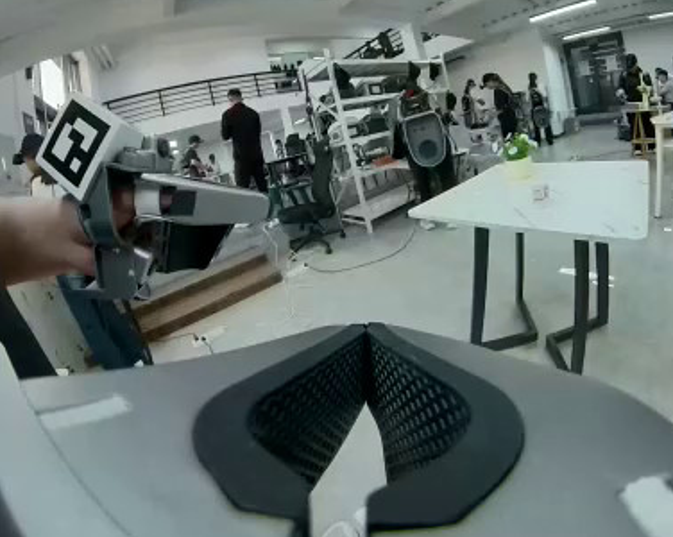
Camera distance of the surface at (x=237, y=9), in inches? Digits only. 77.7
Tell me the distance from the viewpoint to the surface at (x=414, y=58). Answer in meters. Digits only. 3.231
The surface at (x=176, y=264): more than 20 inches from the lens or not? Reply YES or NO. NO
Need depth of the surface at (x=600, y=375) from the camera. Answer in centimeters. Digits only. 79.5
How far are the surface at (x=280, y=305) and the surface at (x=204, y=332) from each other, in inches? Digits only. 24.4
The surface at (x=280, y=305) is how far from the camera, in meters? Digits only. 2.131
